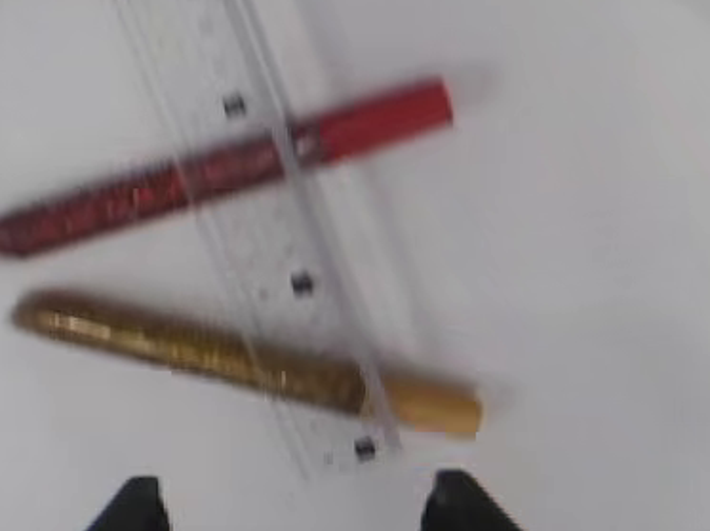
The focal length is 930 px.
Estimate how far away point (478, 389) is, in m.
0.263
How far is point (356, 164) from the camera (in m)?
0.249
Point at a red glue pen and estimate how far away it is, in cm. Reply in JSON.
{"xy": [219, 170], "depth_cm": 24.0}
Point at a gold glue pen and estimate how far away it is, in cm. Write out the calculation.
Pixel: (238, 358)
Edge pixels: (15, 306), (482, 416)
Size in pixels = sqrt((482 - 15)^2 + (416 - 306)^2) = 480 px
Actual size: about 13.0 cm
Distance = focal length * actual size / size in pixels = 930 * 13.0 / 480 = 25.2 cm
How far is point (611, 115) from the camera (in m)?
0.241
